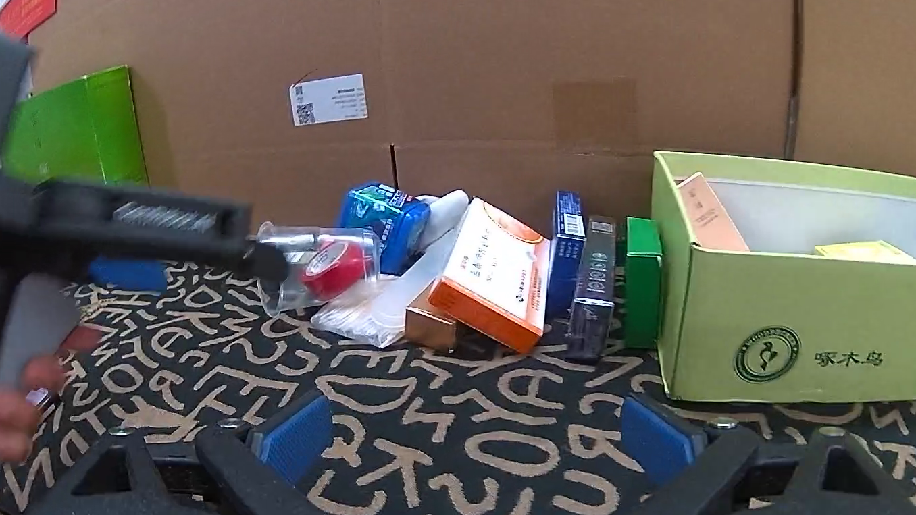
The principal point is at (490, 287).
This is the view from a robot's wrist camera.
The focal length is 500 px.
Q: Where in 3D space is the red tape roll, relative to the camera? Use the camera axes x right, y up, z backward and give the answer in metres.
A: [-0.096, 0.005, -0.330]
